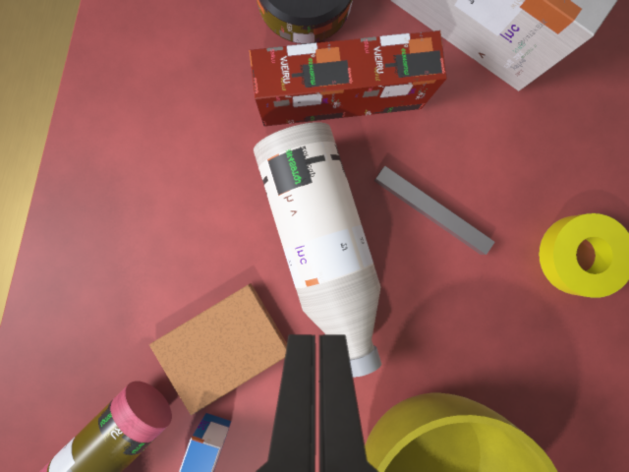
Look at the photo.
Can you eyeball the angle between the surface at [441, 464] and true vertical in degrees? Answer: 90°
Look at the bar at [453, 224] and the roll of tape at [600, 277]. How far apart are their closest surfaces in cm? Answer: 4.7 centimetres
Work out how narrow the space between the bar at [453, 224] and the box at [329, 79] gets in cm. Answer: 4.9 centimetres
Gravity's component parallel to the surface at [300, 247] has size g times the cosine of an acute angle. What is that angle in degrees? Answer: 53°
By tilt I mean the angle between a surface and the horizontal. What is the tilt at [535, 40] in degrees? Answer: 90°
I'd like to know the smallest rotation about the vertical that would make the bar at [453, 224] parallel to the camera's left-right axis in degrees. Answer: 35°
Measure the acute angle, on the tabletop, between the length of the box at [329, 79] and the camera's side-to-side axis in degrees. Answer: 7°
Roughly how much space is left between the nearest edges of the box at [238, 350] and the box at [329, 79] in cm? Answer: 13.9 centimetres
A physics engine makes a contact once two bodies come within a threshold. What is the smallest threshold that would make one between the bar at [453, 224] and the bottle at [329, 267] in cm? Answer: 3.2 centimetres
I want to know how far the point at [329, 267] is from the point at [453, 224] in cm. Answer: 12.8 centimetres
